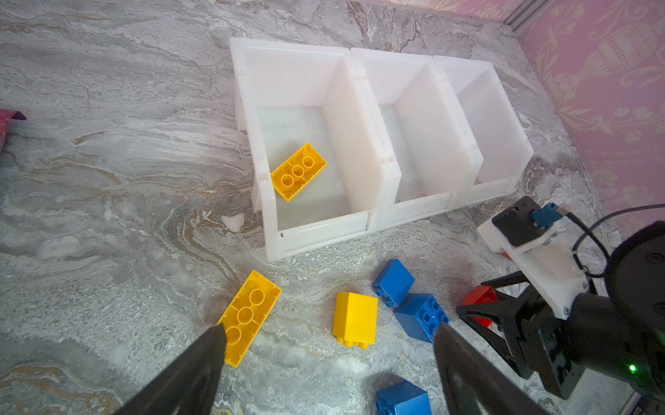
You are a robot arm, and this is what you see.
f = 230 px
Starting at the blue brick seen at column 393, row 283 in the picture, which horizontal direction leads away from the yellow lego seen at column 250, row 307, left or right?
a: left
b: right
b: right
If the yellow lego seen at column 250, row 307 tows the blue brick seen at column 393, row 283 behind it, which way is the pair heading in the image, left or right?
a: left
b: right
a: left
